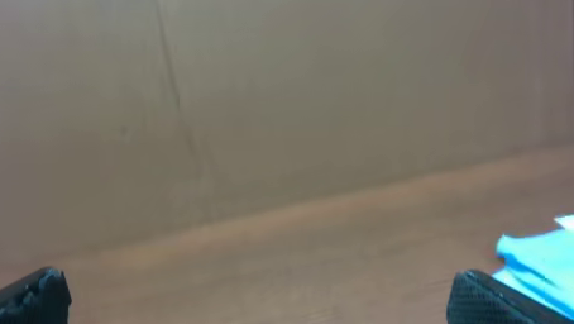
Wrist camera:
Which is nearer to the camera, would you say: point <156, 113> or point <483, 256>?
Answer: Point <483, 256> is nearer the lens.
Which one is closer up, point <182, 308> or point <520, 287>?
Answer: Going with point <520, 287>.
Who is nearer to the camera, point <483, 311> or point <13, 105>?
Answer: Closer: point <483, 311>
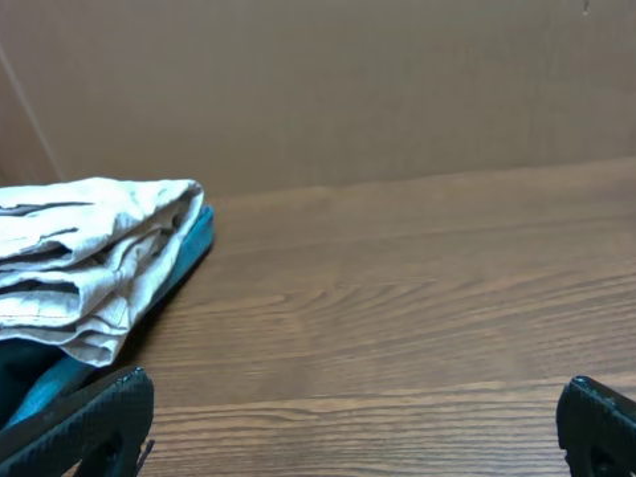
Which is nearer to the camera, would you say: point <362, 21> or point <498, 457>?
Answer: Point <498, 457> is nearer the lens.
Which one is closer up, point <263, 349> or point <501, 100>?
Answer: Going with point <263, 349>.
Who is nearer to the camera, point <147, 453> or point <512, 323>?
Answer: Closer: point <147, 453>
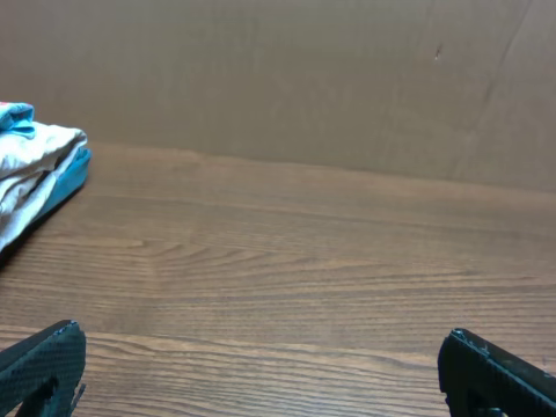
Which is nearer to the camera, would you say: point <308, 336> or point <453, 184>?
Answer: Point <308, 336> is nearer the lens.
Which one is closer up, point <87, 133> or point <425, 265>?
Answer: Going with point <425, 265>.
Who is nearer to the camera, point <203, 168> or point <59, 297>?
Answer: Closer: point <59, 297>
